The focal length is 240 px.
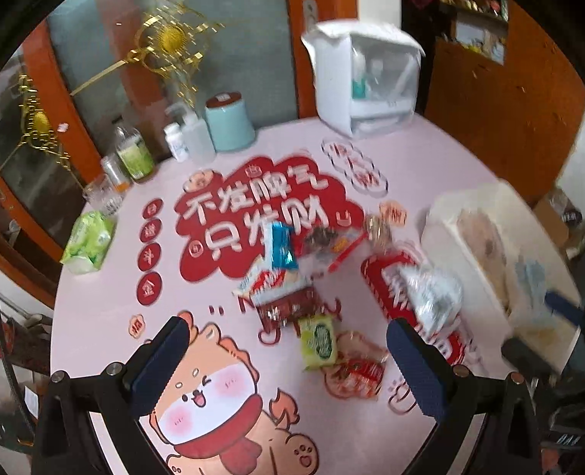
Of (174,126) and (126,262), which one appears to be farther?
(174,126)

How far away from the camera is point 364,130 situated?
0.524 meters

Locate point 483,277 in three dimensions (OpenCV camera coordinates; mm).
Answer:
(226, 42, 208)

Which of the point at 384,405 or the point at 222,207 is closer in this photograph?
the point at 384,405

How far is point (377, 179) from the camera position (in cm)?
44.6

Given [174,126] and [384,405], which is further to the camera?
[174,126]

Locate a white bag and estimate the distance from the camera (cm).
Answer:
[433, 299], 23.9 cm

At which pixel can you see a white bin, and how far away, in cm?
(444,238), 27.1 cm

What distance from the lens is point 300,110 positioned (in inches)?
24.98

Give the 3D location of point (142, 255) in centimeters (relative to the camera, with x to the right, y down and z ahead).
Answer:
(-27.8, 2.9, 37.2)

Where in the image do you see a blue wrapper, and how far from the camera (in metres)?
(283,247), 0.332 metres

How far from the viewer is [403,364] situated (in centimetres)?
8.4

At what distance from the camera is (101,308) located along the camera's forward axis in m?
0.307

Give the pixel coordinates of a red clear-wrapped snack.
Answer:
[358, 372]

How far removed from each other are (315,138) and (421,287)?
44.4 cm

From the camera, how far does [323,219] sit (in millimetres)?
389

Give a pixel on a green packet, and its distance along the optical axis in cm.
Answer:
(318, 339), 25.6 cm

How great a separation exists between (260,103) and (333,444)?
75.3 cm

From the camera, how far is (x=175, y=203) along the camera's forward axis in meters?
0.449

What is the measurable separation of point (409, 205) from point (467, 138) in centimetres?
181.5

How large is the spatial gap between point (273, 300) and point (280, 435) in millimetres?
171

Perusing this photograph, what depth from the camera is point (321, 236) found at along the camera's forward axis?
1.107 feet
